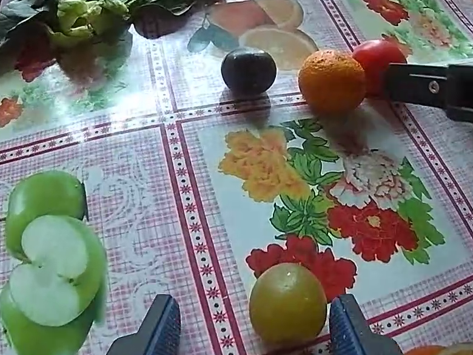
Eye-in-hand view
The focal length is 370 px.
<question>With +z pointing forward from the camera, does the plum at [248, 70] have the lesser z coordinate compared with the yellow-green round fruit at [288, 302]?</question>
<answer>no</answer>
<question>If a waterline drawn on the image rose steadily from its bottom edge, which of the plum at [248, 70] or the yellow-green round fruit at [288, 302] would it reach last?</question>
<answer>the plum</answer>
<question>To stretch a string straight from the camera to one object, which needs the longer string, the plum at [248, 70] or the yellow-green round fruit at [288, 302]?</question>
<answer>the plum</answer>
